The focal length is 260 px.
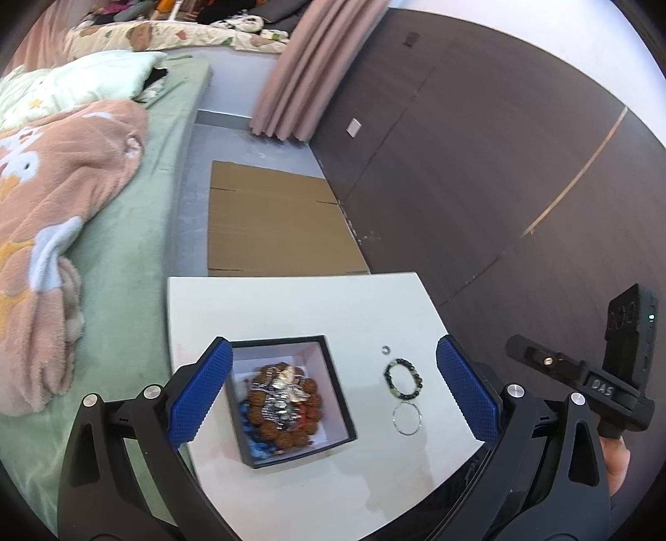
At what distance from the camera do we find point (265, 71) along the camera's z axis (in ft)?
3.91

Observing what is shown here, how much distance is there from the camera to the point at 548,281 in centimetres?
52.2

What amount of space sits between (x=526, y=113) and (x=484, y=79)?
230 millimetres

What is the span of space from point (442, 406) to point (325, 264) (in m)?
0.80

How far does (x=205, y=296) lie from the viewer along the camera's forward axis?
0.925ft

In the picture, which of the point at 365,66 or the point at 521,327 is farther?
the point at 365,66

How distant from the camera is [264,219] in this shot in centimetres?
106.7

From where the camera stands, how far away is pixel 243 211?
1.04 meters

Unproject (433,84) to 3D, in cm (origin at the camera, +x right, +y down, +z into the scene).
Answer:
(42.7, -78.0, 82.3)

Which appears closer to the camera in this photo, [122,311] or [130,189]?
[122,311]

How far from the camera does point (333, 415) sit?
233mm

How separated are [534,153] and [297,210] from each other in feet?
3.39

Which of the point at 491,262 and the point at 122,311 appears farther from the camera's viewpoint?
the point at 491,262

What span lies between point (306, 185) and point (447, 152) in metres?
0.81

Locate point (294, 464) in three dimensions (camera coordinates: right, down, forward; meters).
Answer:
(-0.041, 0.208, 0.209)

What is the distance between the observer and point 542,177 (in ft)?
1.71

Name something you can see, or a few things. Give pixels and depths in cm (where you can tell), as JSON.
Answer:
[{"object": "bed", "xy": [137, 233], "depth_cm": 28.3}, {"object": "small silver ring", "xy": [386, 351]}, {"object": "dark wall panel", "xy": [479, 158], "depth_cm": 70.4}, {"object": "brown bead bracelet", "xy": [283, 400]}, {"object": "white table", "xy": [300, 308], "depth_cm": 33.9}, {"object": "dark bead bracelet", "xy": [403, 378]}]

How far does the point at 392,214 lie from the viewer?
105.5cm
